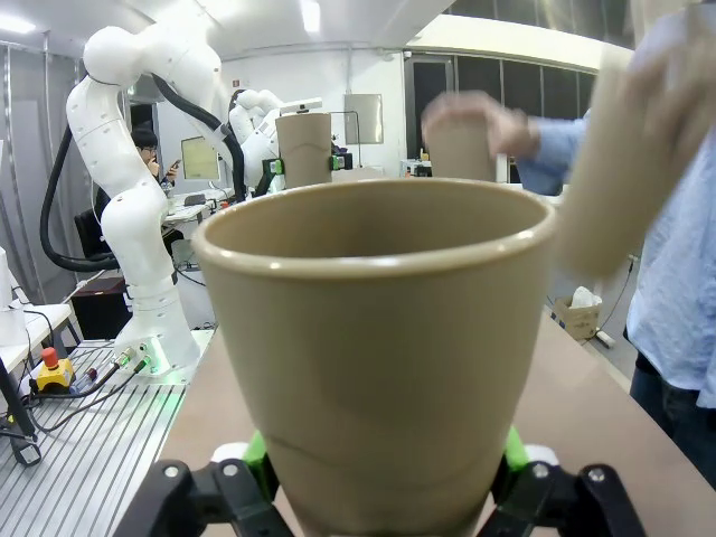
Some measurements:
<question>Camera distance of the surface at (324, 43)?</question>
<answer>497.9 centimetres or so.</answer>
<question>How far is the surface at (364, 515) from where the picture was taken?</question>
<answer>8.0 centimetres.</answer>
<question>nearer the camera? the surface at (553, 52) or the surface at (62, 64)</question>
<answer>The surface at (62, 64) sits closer.</answer>
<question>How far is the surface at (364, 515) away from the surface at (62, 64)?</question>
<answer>It's about 497.2 centimetres.</answer>
